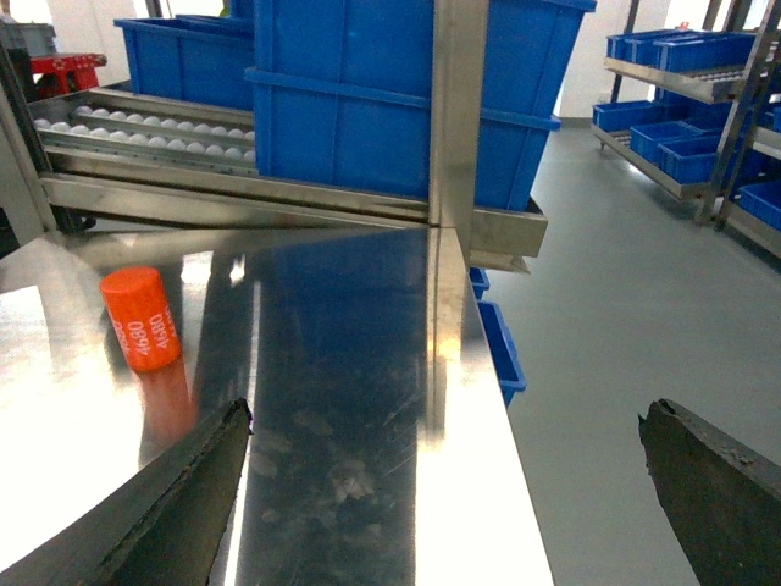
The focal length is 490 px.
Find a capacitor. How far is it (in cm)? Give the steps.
Pixel: (140, 318)
Endpoints: (125, 267), (159, 369)
Span in the image = √((159 − 125)² + (369 − 267)²) = 108 px
True span ≈ 9.5 cm
Depth = focal length × true span ÷ span in the image = 490 × 9.5 ÷ 108 = 43.1 cm
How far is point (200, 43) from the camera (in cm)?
110.8
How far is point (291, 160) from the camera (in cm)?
78.8
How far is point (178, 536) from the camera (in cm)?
7.3
